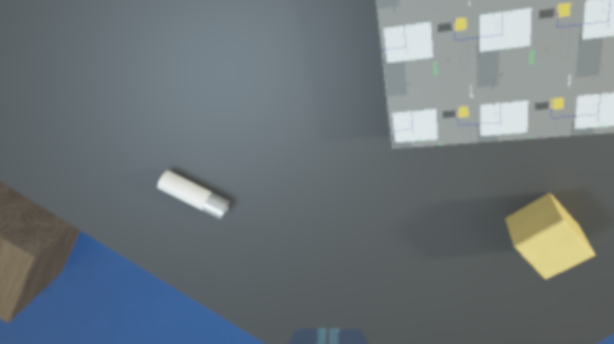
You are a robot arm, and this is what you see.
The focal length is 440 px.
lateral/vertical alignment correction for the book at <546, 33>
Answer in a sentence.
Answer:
I'd say 5 inches right and 3 inches up.
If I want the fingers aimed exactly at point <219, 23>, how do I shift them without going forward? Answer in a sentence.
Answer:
You'd go 3 inches left and 3 inches up.
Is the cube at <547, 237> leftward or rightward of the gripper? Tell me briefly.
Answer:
The cube at <547, 237>? right.
